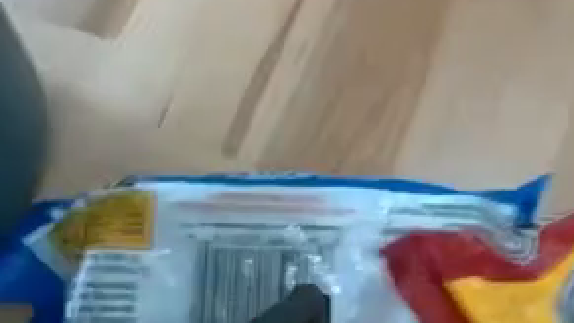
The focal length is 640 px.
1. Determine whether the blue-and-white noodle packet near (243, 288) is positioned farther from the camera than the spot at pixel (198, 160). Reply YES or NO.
NO
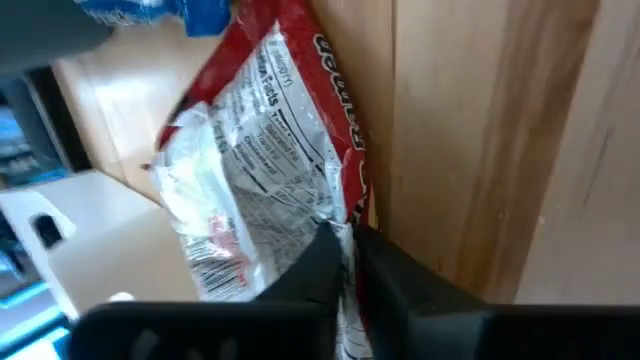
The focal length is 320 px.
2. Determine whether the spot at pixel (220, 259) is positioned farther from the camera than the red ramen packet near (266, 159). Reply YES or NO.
YES
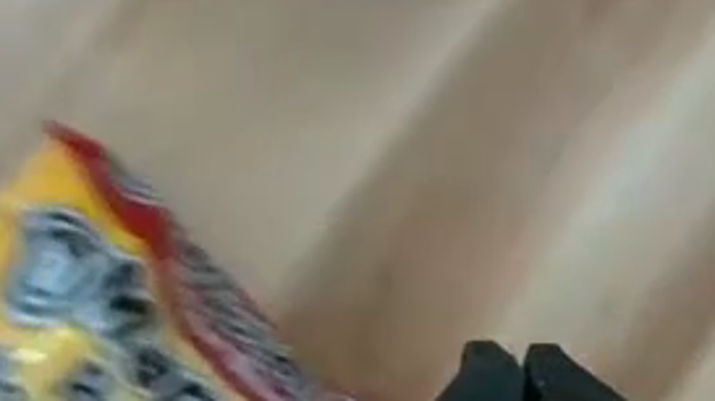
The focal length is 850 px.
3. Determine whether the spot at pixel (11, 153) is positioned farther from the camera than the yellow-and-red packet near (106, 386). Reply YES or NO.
YES
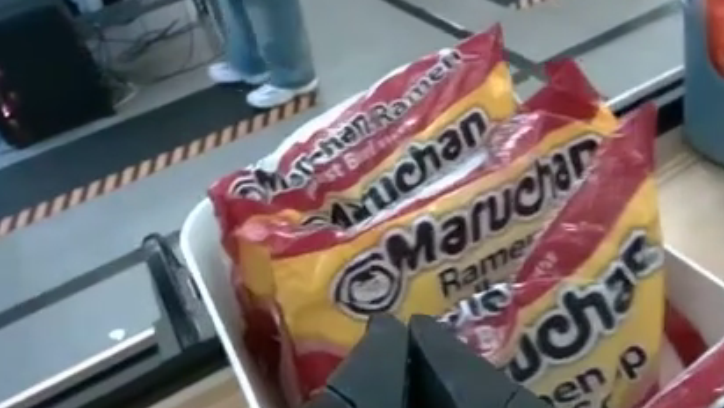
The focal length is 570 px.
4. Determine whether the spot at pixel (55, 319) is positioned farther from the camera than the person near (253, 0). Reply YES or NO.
NO
